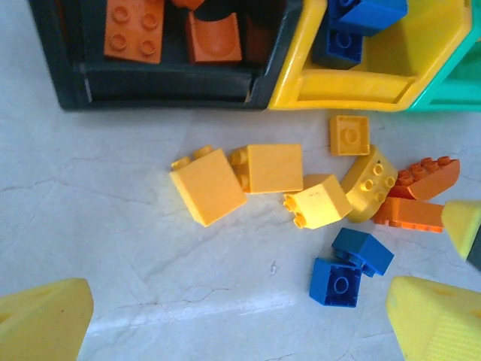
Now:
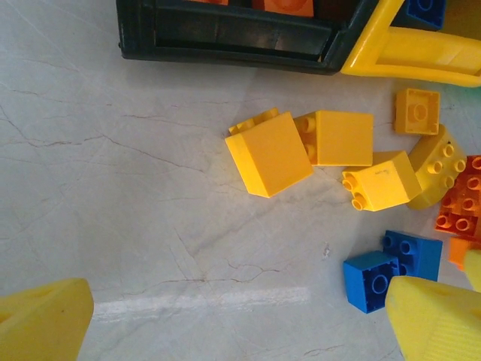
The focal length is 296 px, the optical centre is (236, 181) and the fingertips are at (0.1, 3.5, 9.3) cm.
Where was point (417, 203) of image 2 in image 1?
[354, 218]
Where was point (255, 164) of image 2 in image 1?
[190, 197]
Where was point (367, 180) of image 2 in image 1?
[303, 201]
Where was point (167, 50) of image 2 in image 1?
[103, 104]
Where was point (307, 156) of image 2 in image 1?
[239, 186]
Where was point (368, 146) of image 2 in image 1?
[298, 172]
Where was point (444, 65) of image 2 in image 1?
[363, 96]
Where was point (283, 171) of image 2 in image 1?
[218, 202]
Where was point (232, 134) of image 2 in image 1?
[173, 170]
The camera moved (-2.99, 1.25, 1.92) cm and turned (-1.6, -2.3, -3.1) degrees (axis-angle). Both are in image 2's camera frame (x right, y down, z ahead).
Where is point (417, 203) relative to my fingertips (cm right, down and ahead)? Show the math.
Match in image 1: (354, 218)
Lens distortion: small
With the camera's turn undone = (354, 218) rotated by (1.6, 2.3, 3.1) degrees = (366, 217)
Disparity in x = 366 − 417 = -51 px
Pixels from centre = 366 − 236 = 130 px
Depth = (focal length × move right − pixels from centre × move ahead) ÷ disparity = (296 × (-2.99) − 130 × 1.92) ÷ (-51) = (-885.04 − 249.6) ÷ (-51) = -1134.64 ÷ (-51) = 22.2 cm
Right of the camera ≈ 13.8 cm
Down from the camera ≈ 1.7 cm
From the fingertips = (right, down, depth) − fingertips = (13.8, 1.7, 22.2) − (0.1, 3.5, 9.3) = (13.7, -1.8, 12.9) cm
Between the fingers? no
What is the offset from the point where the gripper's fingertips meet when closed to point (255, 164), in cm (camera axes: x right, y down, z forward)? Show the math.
Match in image 1: (190, 197)
Lens distortion: small
With the camera's turn undone = (190, 197) rotated by (1.6, 2.3, 3.1) degrees = (202, 186)
Disparity in x = 202 − 255 = -53 px
Pixels from centre = 202 − 236 = -34 px
Depth = (focal length × move right − pixels from centre × move ahead) ÷ disparity = (296 × (-2.99) − (-34) × 1.92) ÷ (-53) = (-885.04 − (-65.28)) ÷ (-53) = -819.76 ÷ (-53) = 15.5 cm
Right of the camera = (x − centre x) × depth ÷ focal length = (255 − 236) × 15.5 ÷ 296 = 1.0 cm
Down from the camera = (y − centre y) × depth ÷ focal length = (164 − 181) × 15.5 ÷ 296 = -0.9 cm
From the fingertips = (right, down, depth) − fingertips = (1.0, -0.9, 15.5) − (0.1, 3.5, 9.3) = (0.9, -4.4, 6.2) cm
Between the fingers? no
